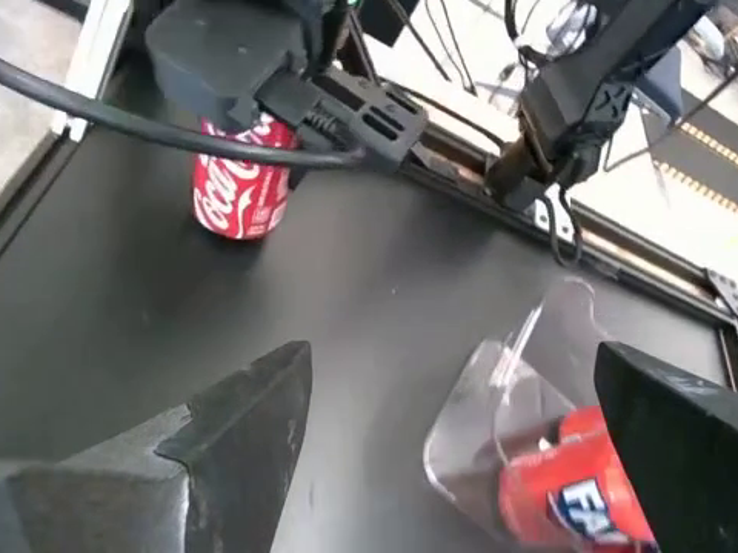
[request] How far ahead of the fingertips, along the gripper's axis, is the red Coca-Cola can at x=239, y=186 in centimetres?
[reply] About 21.6 centimeters.
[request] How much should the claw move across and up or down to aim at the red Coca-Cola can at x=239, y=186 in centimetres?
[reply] Left: 11.4 centimeters, then up: 0.1 centimeters.
